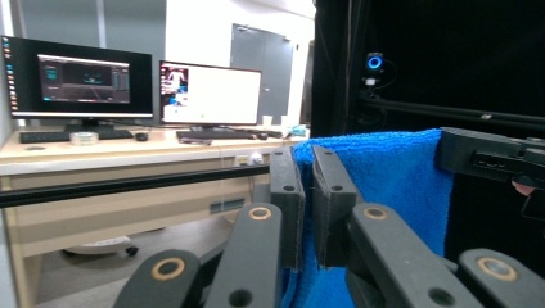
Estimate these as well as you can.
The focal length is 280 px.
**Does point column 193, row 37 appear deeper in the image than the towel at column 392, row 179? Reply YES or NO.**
YES

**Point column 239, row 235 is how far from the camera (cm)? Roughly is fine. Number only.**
6

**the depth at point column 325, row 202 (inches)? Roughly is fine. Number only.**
3

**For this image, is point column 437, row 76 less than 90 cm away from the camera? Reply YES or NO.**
NO

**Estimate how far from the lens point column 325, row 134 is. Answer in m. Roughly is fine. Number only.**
1.48

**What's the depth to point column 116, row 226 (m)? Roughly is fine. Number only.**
1.27

